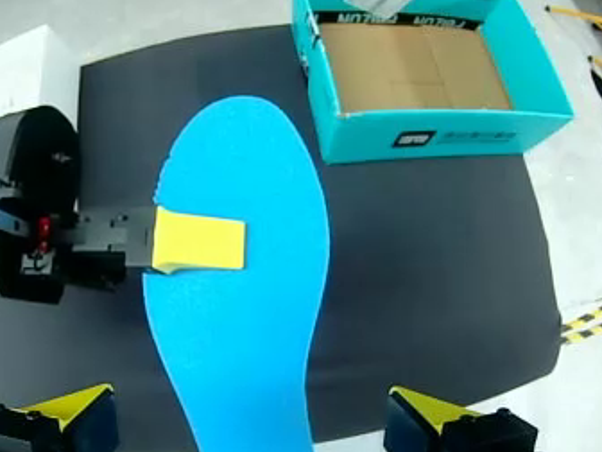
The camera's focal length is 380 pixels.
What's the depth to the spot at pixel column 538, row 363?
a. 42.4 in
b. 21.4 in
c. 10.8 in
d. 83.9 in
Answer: b. 21.4 in
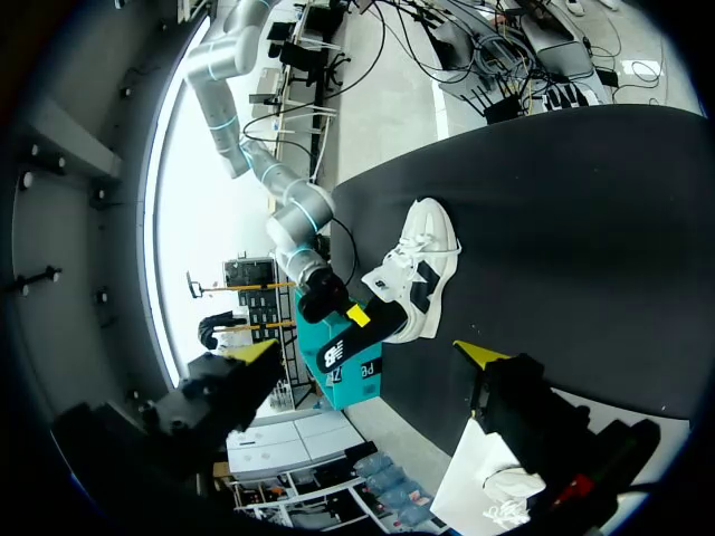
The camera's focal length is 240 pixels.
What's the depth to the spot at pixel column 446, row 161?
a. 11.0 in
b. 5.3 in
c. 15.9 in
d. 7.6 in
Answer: c. 15.9 in
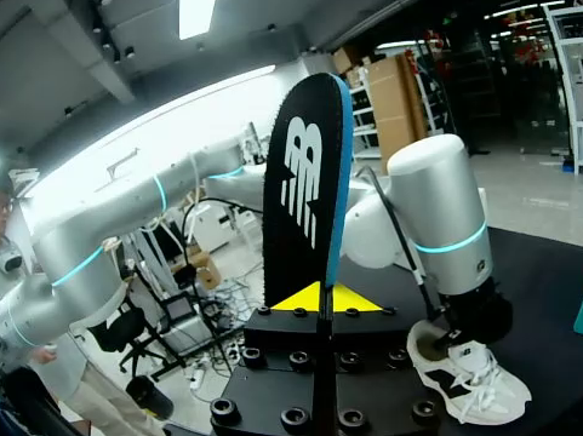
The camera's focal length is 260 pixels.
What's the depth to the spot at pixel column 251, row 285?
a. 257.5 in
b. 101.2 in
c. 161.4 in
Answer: b. 101.2 in
